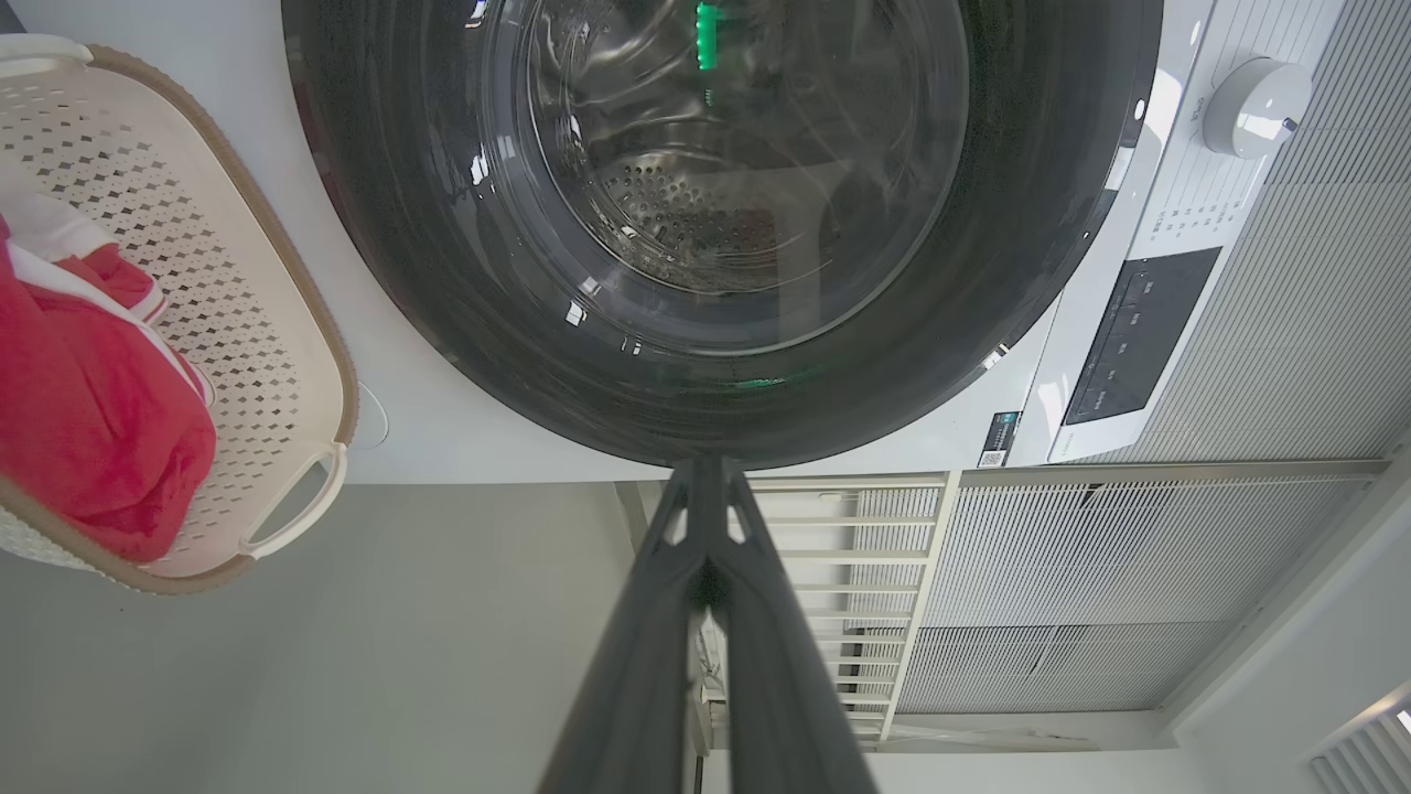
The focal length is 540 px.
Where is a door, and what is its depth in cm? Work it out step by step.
Location: (418, 221)
Edges: (349, 234), (1099, 234)
Span in pixels = 1099 - 349 = 750 px
True span ≈ 49.9 cm
Depth = focal length × true span / span in pixels = 540 × 49.9 / 750 = 35.9 cm
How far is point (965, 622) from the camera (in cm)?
213.2
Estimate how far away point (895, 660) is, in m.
2.171
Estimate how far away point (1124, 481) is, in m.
1.651
